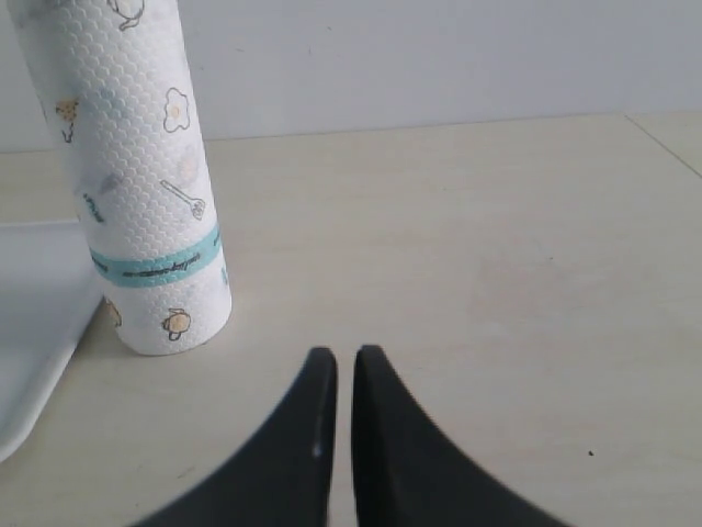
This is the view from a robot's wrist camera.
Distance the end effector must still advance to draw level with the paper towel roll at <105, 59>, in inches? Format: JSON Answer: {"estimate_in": 7.2}
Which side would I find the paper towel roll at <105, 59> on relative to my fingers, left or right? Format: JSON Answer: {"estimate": "left"}
